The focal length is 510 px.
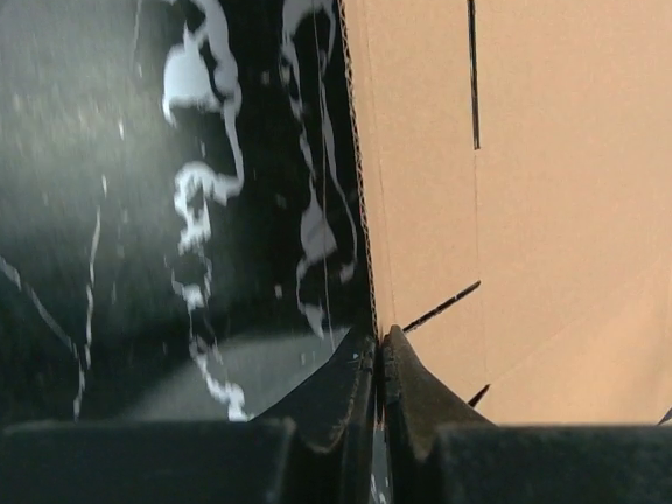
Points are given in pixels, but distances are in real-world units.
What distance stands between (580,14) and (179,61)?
208 millimetres

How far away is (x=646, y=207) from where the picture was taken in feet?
1.104

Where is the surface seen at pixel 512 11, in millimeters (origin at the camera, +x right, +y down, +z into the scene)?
(76, -103, 212)

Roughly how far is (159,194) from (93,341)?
4.2 centimetres

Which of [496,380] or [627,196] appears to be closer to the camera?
[496,380]

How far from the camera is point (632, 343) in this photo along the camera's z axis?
0.366 m

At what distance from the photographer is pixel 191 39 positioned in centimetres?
13.8

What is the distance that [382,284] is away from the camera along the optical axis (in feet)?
0.641

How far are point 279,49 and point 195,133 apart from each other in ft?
0.120

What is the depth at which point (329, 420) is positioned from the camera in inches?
2.96

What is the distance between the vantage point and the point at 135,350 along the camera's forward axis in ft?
0.469

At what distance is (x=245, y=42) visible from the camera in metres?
0.147

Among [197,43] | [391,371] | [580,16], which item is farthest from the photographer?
[580,16]

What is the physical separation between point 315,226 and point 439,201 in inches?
2.38

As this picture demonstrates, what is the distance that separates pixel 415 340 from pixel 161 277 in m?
0.111

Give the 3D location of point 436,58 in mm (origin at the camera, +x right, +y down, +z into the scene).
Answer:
(39, -73, 190)

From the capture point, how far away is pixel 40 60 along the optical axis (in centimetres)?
12.0

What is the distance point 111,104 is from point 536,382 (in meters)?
0.255

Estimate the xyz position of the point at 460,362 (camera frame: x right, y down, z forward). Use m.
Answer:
(0.059, 0.053, 0.234)

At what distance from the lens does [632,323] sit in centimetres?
35.9

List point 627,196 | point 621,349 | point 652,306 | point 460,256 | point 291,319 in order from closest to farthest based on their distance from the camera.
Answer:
point 291,319, point 460,256, point 627,196, point 621,349, point 652,306

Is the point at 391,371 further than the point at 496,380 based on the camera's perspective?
No
